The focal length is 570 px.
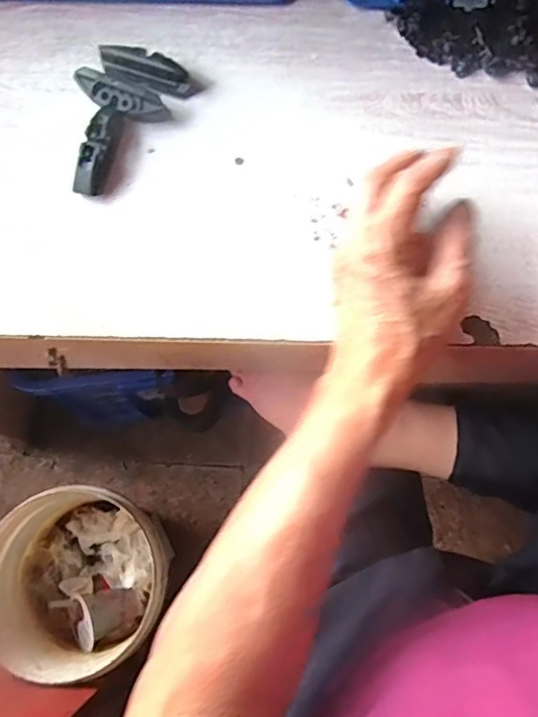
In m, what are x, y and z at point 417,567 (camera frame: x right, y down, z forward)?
(0.119, 0.168, 0.459)

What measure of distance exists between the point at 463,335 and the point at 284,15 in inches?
11.72

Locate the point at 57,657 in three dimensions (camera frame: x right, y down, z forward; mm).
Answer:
(-327, 463, 893)

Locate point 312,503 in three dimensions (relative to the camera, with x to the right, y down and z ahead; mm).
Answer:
(24, 81, 321)

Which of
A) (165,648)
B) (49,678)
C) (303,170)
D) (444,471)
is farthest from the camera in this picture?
(49,678)

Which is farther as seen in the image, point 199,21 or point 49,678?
point 49,678

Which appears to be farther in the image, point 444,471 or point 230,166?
point 444,471

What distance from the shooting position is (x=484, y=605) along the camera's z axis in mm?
375

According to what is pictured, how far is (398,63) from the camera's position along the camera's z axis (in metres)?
0.447

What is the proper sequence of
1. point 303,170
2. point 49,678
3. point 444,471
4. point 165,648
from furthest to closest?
point 49,678 → point 444,471 → point 303,170 → point 165,648

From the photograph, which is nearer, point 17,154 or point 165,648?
point 165,648

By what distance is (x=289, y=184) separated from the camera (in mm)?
415

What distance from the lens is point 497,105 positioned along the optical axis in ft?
1.427

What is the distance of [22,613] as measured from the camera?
0.932m

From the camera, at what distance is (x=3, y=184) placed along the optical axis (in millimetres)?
413

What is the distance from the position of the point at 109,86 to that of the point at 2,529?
69.0 centimetres

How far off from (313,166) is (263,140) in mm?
43

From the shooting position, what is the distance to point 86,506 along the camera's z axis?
102.8 cm

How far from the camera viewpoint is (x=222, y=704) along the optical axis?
293 millimetres

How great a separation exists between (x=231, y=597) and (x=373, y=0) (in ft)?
1.494

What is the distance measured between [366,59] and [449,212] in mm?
185

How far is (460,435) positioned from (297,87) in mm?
357

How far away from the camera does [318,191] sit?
0.414 meters
